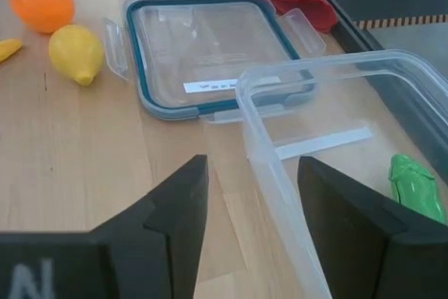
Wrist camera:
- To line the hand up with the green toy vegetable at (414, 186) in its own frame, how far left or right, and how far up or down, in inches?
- right by 5.1 in / down by 2.5 in
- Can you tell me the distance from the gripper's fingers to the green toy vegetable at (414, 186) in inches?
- roughly 6.9 in
